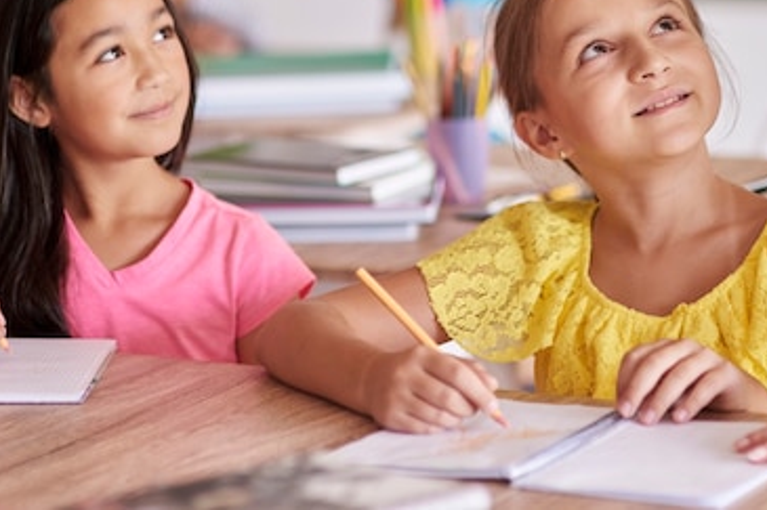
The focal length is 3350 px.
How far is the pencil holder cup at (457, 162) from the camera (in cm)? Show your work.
Edges: (463, 117), (463, 207)
Real size ≈ 9.0 cm
Size in the image = 207 - 117 = 90 px
Depth = focal length × real size / size in the image = 3350 × 9.0 / 90 = 335.0 cm
